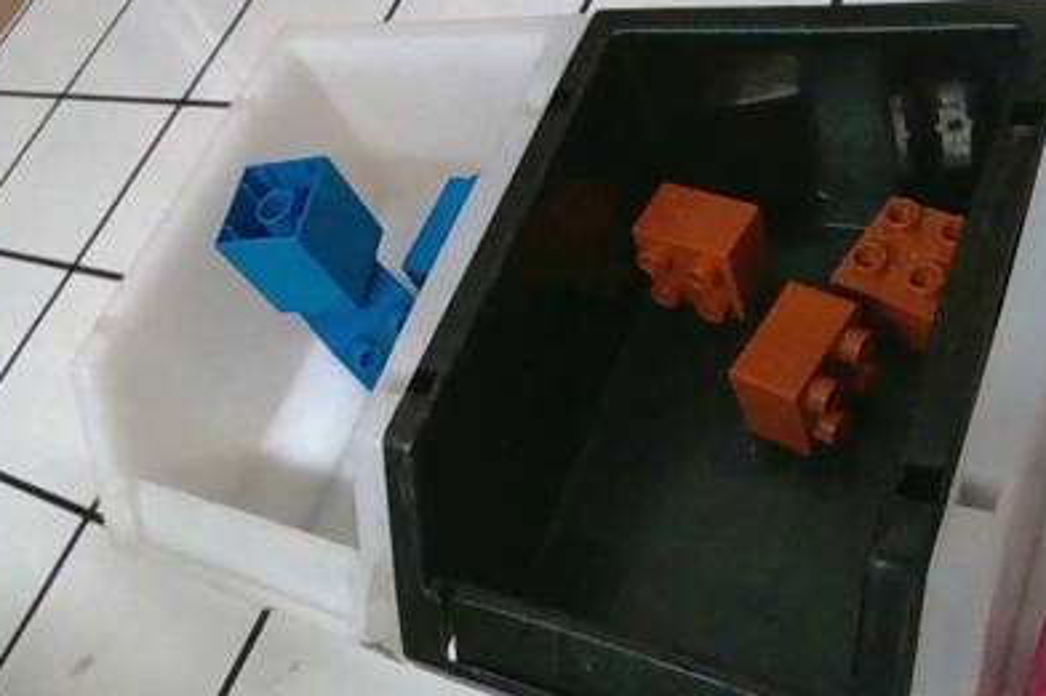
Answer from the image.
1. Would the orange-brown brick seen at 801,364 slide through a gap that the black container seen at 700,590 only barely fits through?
yes
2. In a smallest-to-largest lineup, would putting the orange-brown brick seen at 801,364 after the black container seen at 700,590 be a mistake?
yes
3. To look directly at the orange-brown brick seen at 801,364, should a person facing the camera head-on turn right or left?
left
